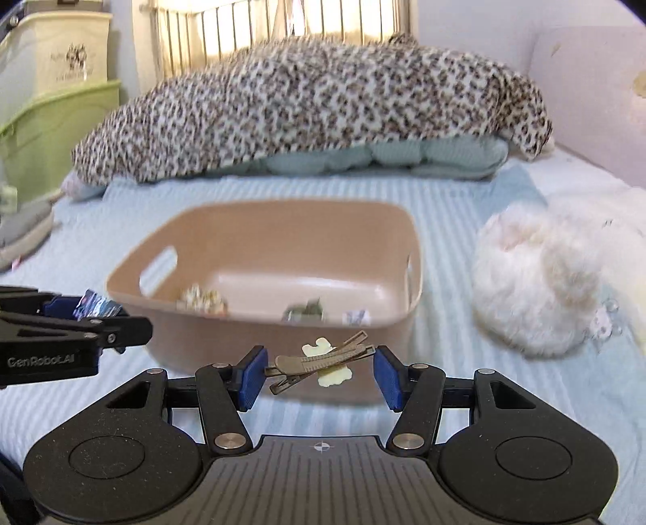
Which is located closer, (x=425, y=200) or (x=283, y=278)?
(x=283, y=278)

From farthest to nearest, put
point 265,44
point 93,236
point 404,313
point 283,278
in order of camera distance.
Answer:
point 265,44 > point 93,236 > point 283,278 > point 404,313

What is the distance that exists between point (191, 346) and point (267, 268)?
19.2 centimetres

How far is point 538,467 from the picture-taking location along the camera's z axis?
40 millimetres

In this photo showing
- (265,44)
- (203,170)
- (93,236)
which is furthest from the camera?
(265,44)

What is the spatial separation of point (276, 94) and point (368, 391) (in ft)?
2.311

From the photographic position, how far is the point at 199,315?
20.0 cm

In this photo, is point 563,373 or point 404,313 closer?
point 404,313

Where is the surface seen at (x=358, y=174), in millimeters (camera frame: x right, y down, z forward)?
(98, -288, 755)

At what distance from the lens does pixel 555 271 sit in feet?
0.752

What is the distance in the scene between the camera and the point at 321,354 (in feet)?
0.424

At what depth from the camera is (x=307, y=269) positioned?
15.63 inches

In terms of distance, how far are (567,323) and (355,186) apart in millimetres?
549

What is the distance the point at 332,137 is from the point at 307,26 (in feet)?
4.860

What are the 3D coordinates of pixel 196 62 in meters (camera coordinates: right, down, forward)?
(-0.858, -1.520, 1.530)

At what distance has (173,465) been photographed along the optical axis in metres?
0.046

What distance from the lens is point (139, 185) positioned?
812mm

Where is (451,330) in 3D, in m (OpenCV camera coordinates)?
(0.144, 0.052, 0.311)

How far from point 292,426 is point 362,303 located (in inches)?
6.87

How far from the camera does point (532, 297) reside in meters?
0.249

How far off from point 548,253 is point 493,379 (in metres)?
0.241

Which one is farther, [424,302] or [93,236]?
[93,236]

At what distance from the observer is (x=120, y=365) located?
0.294 metres
